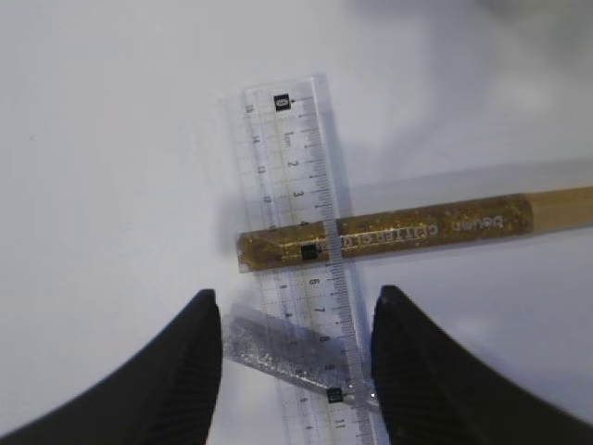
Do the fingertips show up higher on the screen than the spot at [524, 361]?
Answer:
yes
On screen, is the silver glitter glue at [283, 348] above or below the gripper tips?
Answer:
below
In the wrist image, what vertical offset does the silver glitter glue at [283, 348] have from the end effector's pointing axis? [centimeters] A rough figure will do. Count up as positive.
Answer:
-4
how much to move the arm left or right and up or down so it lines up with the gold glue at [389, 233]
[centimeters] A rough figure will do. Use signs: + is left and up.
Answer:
-3, 0
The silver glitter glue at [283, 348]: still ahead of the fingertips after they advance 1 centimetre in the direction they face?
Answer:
yes
